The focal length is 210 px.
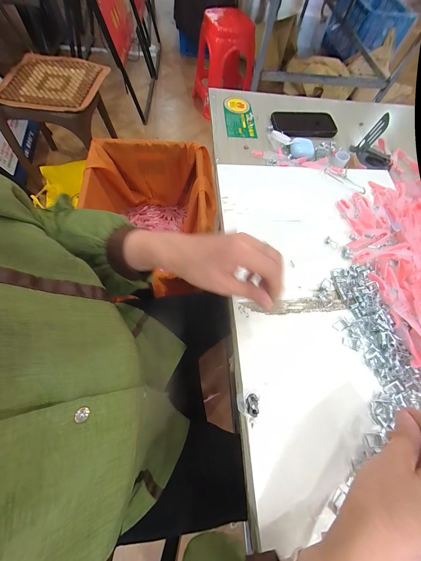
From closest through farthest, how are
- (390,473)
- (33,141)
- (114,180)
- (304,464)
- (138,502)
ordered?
(390,473), (304,464), (138,502), (114,180), (33,141)

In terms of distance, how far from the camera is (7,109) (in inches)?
35.98

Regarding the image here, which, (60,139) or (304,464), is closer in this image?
(304,464)

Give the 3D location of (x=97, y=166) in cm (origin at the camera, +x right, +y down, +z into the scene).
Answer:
(-46.7, -47.0, 87.2)

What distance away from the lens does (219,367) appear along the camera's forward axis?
3.175ft

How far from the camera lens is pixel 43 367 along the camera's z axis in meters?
0.170

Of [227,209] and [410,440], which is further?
[227,209]

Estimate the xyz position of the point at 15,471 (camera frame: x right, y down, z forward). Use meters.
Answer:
(-0.129, 0.127, 0.140)

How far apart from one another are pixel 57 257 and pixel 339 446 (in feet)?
1.215

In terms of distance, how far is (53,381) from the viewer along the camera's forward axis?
6.88 inches

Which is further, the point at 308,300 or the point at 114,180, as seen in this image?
the point at 114,180

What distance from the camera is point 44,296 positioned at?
18.4 centimetres

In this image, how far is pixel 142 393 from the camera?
0.776 feet

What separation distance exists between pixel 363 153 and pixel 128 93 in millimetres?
1640

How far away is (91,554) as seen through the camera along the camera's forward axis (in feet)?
0.485

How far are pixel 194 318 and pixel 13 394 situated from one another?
454 mm

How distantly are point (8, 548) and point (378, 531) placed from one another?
0.239m

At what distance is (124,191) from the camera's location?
1.023 metres

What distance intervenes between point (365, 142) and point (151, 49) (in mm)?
2187

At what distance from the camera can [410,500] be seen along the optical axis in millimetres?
154

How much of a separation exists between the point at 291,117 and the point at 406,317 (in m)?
0.490

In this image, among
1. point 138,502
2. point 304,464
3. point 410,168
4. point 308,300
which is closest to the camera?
point 304,464

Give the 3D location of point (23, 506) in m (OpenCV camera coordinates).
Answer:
(-0.115, 0.138, 0.129)
